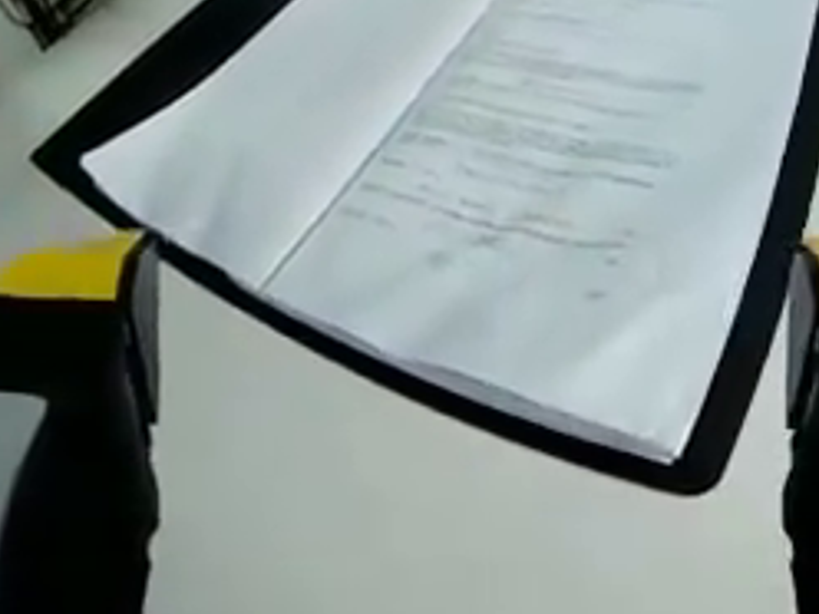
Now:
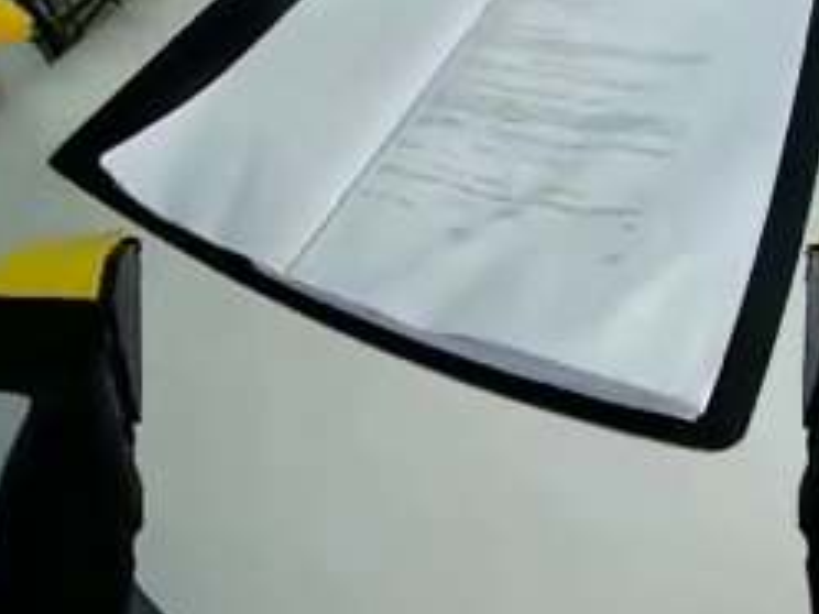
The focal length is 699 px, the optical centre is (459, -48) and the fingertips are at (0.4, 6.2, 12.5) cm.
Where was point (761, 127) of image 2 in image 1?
[753, 159]
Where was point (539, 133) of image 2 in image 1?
[526, 157]
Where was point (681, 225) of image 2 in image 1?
[666, 261]
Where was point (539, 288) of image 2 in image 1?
[519, 321]
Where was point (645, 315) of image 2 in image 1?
[625, 354]
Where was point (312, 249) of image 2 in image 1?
[288, 266]
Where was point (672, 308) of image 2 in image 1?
[653, 348]
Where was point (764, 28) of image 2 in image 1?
[760, 55]
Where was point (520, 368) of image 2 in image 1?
[497, 402]
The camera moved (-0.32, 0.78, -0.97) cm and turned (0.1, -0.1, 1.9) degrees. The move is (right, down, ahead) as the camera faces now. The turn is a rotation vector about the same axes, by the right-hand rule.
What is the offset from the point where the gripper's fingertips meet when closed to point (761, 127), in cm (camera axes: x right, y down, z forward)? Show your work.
In image 1: (753, 159)
Lens distortion: too large to triangulate
Depth by eye ≈ 26.4 cm
Right of the camera ≈ 12.5 cm
Down from the camera ≈ 7.2 cm
Offset = (right, down, depth) - fingertips = (12.5, 7.2, 26.4) - (0.4, 6.2, 12.5) = (12.1, 1.0, 13.9) cm
Is that point where the fingertips would close? no
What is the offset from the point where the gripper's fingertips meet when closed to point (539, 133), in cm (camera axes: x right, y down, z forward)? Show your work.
In image 1: (526, 157)
Lens distortion: too large to triangulate
Depth by eye ≈ 30.9 cm
Right of the camera ≈ 3.6 cm
Down from the camera ≈ 8.2 cm
Offset = (right, down, depth) - fingertips = (3.6, 8.2, 30.9) - (0.4, 6.2, 12.5) = (3.2, 2.0, 18.4) cm
Is that point where the fingertips would close? no
